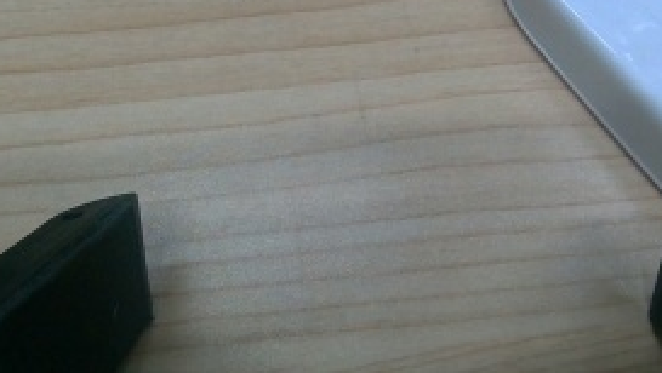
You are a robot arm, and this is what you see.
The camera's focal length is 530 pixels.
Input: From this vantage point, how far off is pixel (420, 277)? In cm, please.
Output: ~10.0 cm
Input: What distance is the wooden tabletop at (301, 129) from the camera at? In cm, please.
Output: ~11.6 cm
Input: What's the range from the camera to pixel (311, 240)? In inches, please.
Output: ~4.1 in
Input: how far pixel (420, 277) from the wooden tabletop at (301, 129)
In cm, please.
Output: ~4.1 cm
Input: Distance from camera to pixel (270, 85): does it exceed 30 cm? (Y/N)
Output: N
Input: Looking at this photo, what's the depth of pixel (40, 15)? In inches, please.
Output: ~5.2 in
